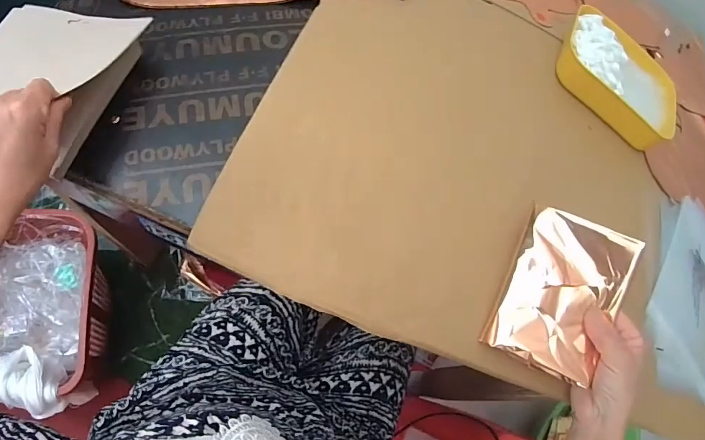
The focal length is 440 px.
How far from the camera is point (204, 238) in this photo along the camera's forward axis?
1.176ft

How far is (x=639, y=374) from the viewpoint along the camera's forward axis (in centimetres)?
32.0

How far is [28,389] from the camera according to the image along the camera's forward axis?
61.3 cm

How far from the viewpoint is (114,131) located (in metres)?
0.375

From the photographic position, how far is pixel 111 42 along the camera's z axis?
0.342 meters

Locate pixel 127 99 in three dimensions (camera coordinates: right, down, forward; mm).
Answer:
(-221, -121, 387)

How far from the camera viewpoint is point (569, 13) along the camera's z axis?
0.560m

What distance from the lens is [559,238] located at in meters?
0.370

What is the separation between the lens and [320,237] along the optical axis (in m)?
0.377

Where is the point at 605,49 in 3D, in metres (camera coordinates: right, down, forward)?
(0.332, -0.203, 0.461)

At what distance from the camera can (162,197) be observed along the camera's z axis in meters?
0.365

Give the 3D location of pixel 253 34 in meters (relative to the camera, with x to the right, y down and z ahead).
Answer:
(-0.103, -0.203, 0.441)
